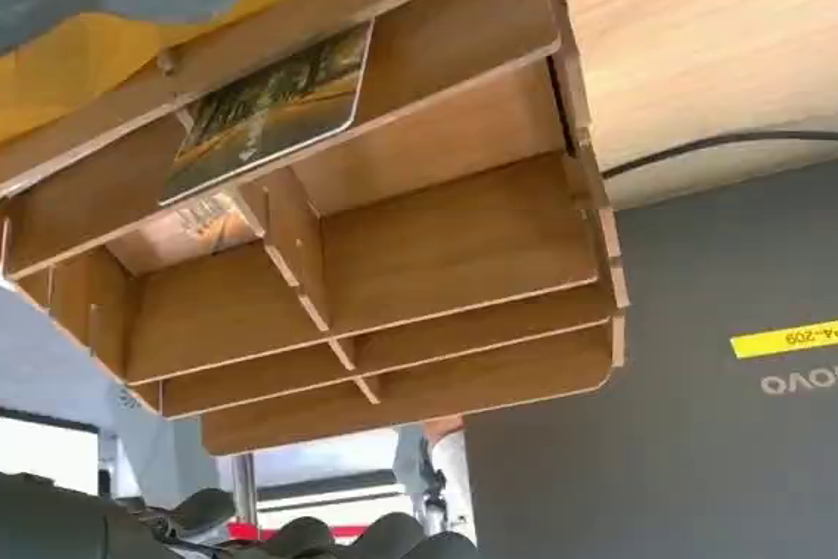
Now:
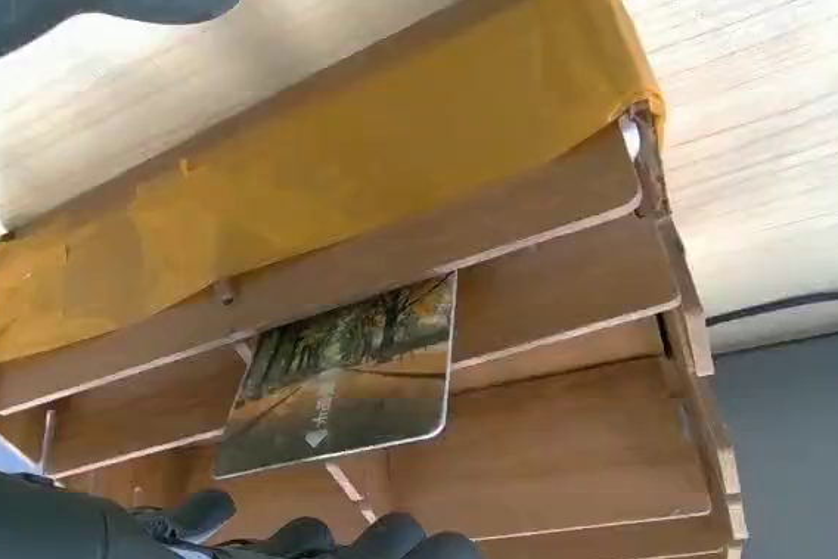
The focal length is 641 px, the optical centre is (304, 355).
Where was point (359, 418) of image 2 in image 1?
[284, 132]
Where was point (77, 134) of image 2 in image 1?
out of view
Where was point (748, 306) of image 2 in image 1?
[655, 150]
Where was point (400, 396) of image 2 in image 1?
[319, 110]
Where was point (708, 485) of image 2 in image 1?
[595, 255]
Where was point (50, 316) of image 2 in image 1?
[2, 111]
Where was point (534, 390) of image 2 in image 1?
[453, 192]
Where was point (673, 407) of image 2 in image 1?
[570, 195]
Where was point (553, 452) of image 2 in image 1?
[468, 242]
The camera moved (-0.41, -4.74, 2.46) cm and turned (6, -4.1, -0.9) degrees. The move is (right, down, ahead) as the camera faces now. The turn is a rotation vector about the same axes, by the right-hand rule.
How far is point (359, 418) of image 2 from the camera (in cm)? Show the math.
Same point in image 1: (284, 132)
Lens distortion: small
Without the rotation = (284, 132) rotated by (-6, 4.1, 0.9) degrees = (333, 205)
Disparity in y = 205 - 418 = -213 px
Pixels from centre = 205 - 355 = -150 px
Depth = (focal length * move down - pixels from centre * move ahead) / disparity = (641 * (-4.74) - (-150) * 2.46) / (-213) = (-3038.34 - (-369)) / (-213) = -2669.34 / (-213) = 12.5 cm
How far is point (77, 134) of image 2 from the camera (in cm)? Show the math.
Same point in image 1: out of view, so can't triangulate
Estimated depth ~ 19.2 cm
